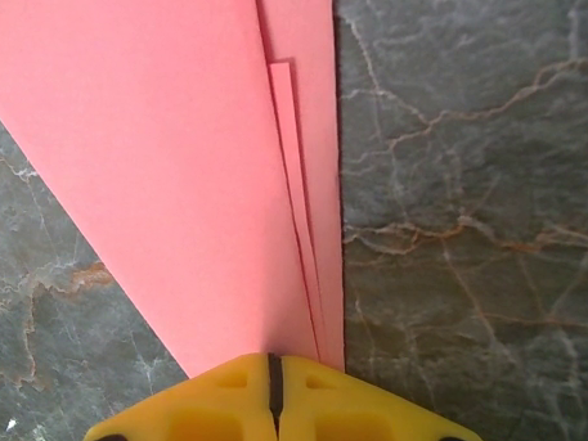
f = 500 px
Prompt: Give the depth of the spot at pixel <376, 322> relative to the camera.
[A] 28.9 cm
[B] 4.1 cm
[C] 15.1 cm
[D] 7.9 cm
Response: [D]

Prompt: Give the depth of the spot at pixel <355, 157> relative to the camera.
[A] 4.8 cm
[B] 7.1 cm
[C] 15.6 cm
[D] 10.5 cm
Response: [B]

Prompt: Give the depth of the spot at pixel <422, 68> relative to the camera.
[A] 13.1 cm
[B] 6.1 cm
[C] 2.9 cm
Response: [B]

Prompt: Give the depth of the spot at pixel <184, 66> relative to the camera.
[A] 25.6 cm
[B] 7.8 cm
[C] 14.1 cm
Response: [B]

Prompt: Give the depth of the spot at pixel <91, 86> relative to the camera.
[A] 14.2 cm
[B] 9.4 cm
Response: [B]

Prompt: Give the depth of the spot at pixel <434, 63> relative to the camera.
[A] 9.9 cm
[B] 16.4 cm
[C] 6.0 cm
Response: [C]

